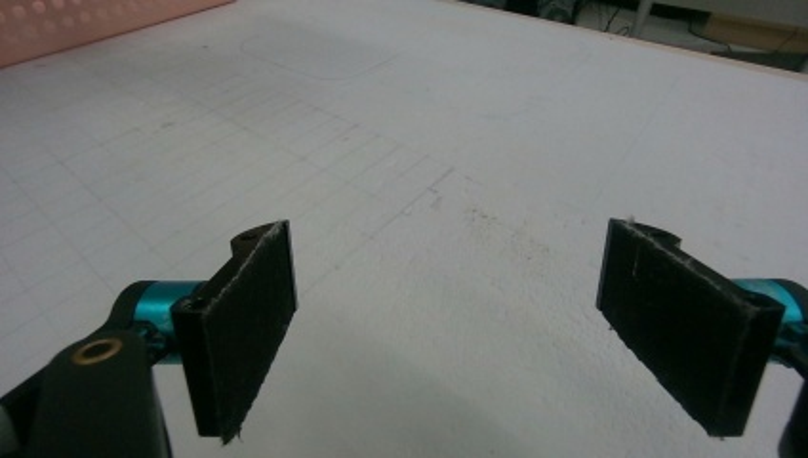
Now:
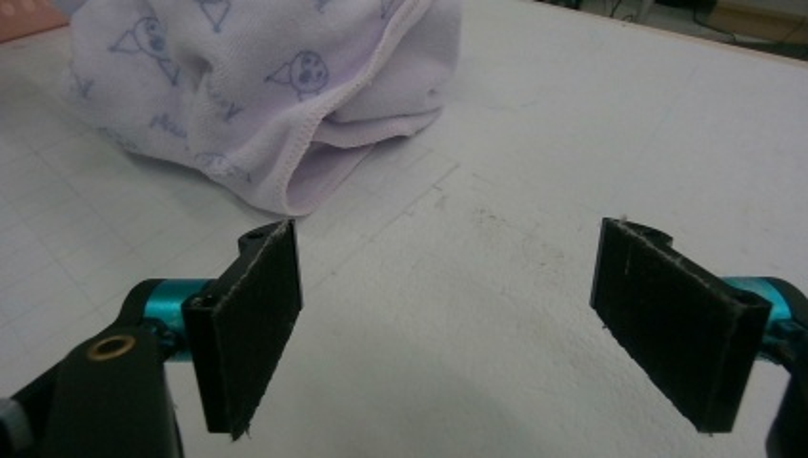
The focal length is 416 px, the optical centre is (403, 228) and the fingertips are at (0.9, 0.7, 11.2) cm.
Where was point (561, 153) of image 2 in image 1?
[549, 157]
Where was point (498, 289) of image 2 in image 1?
[488, 280]
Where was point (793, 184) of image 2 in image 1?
[766, 183]
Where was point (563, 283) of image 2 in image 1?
[548, 274]
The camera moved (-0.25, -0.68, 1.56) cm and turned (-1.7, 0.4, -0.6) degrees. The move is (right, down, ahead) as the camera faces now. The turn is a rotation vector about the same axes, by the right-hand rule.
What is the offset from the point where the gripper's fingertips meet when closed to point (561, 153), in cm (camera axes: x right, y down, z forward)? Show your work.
Same point in image 1: (549, 157)
Lens distortion: small
Without the rotation = (549, 157) rotated by (1.7, -0.4, 0.6) degrees = (547, 146)
Disparity in x = 547 - 561 = -14 px
Pixels from centre = 547 - 403 = 144 px
Depth = (focal length * move right - pixels from centre * move ahead) / disparity = (416 * (-0.25) - 144 * 1.56) / (-14) = (-104 - 224.64) / (-14) = -328.64 / (-14) = 23.5 cm
Right of the camera = (x - centre x) * depth / focal length = (561 - 403) * 23.5 / 416 = 8.9 cm
Down from the camera = (y - centre y) * depth / focal length = (153 - 228) * 23.5 / 416 = -4.2 cm
Offset = (right, down, depth) - fingertips = (8.9, -4.2, 23.5) - (0.9, 0.7, 11.2) = (8.0, -4.9, 12.3) cm
Between the fingers? no
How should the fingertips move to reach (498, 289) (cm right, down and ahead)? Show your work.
Same point in image 1: (488, 280)
Lens distortion: small
Without the rotation = (488, 280) rotated by (1.7, -0.4, 0.6) degrees = (484, 268)
Disparity in y = 268 - 289 = -21 px
Pixels from centre = 268 - 228 = 40 px
Depth = (focal length * move down - pixels from centre * move ahead) / disparity = (416 * (-0.68) - 40 * 1.56) / (-21) = (-282.88 - 62.4) / (-21) = -345.28 / (-21) = 16.4 cm
Right of the camera = (x - centre x) * depth / focal length = (498 - 403) * 16.4 / 416 = 3.7 cm
Down from the camera = (y - centre y) * depth / focal length = (289 - 228) * 16.4 / 416 = 2.4 cm
Offset = (right, down, depth) - fingertips = (3.7, 2.4, 16.4) - (0.9, 0.7, 11.2) = (2.8, 1.7, 5.2) cm
Between the fingers? no
